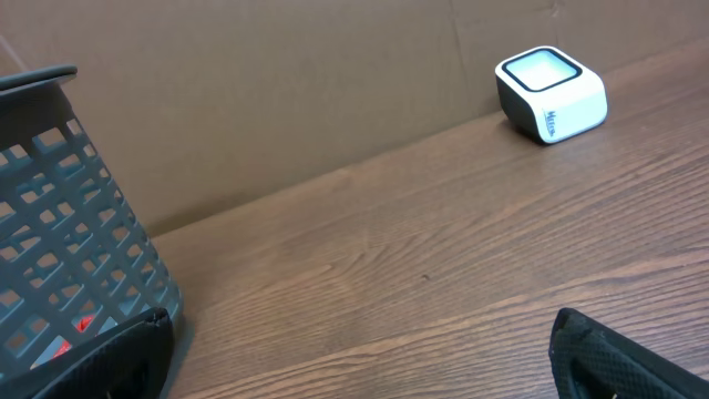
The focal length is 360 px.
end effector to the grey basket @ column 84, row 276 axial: 14.4 cm
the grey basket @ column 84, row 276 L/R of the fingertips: left
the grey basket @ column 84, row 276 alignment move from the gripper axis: left by 20.4 cm, down by 9.7 cm
